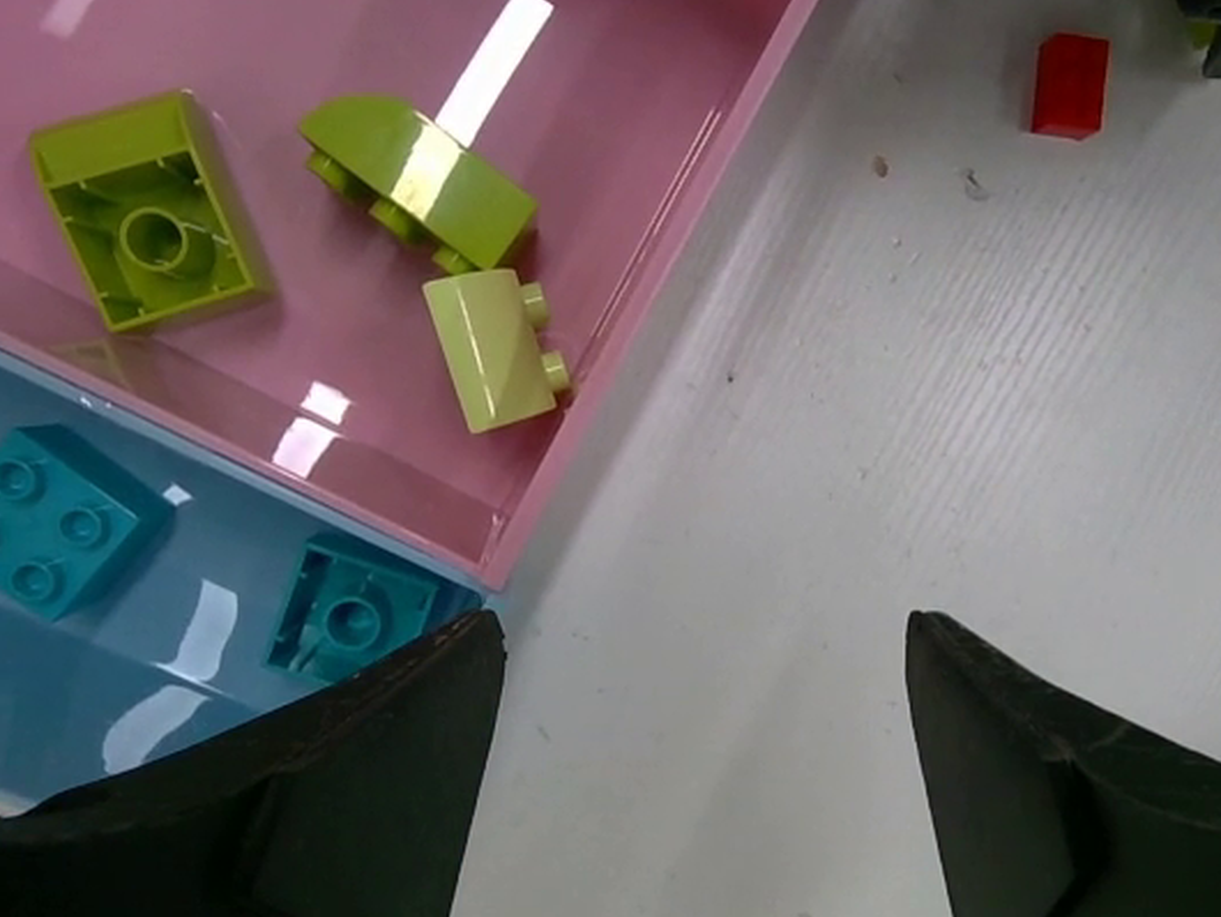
What would a ruler say the small red brick at (1072, 61) is, lengthwise, in centimetres?
around 2.6 centimeters
Can I get the width of the small red brick at (1072, 61), in centimetres?
around 1.8 centimeters
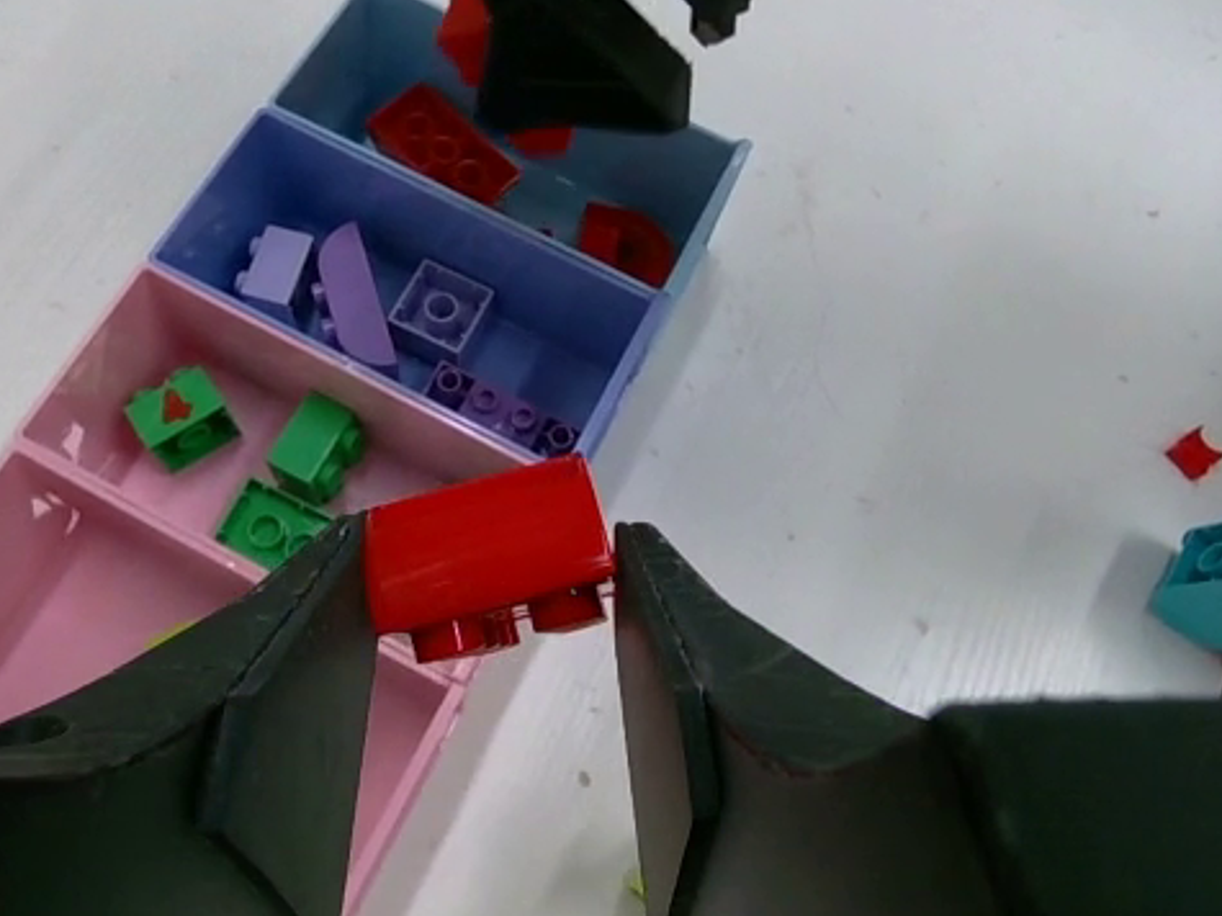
Can I get the width of the green brick at (322, 443), in centimetres?
around 2.8 centimeters
